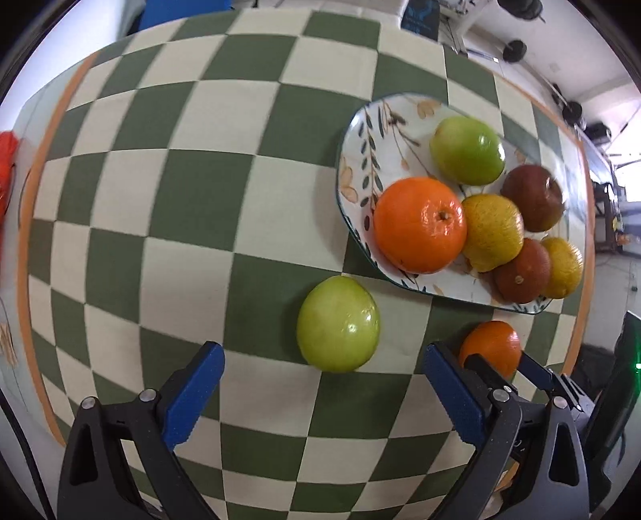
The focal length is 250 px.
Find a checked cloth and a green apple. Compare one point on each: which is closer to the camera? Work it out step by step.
Checked cloth: pixel (191, 191), depth ≈ 16.3 cm
Green apple: pixel (338, 324), depth ≈ 13.4 cm
Comparison: 13.4 < 16.3
Closer: green apple
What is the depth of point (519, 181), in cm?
14.9
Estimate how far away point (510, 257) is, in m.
0.134
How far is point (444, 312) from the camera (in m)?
0.189
